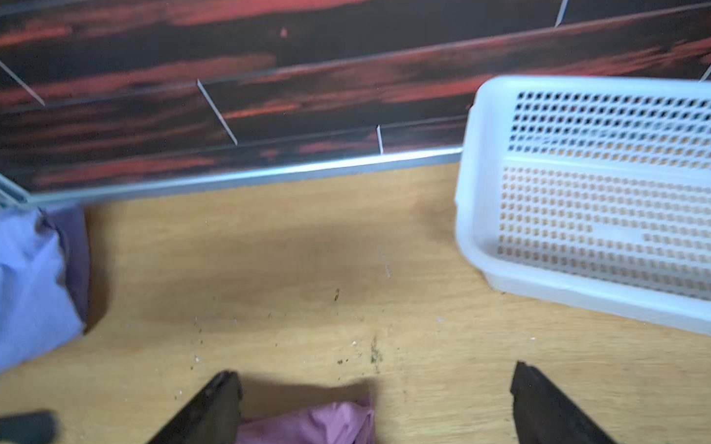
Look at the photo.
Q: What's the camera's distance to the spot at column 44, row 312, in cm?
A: 39.1 cm
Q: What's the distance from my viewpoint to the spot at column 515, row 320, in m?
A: 0.341 m
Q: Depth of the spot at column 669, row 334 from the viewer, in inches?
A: 12.2 in
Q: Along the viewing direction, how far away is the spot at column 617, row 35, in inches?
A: 14.5 in
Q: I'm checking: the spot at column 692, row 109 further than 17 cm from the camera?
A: yep
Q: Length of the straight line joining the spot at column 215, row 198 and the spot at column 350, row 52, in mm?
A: 293 mm
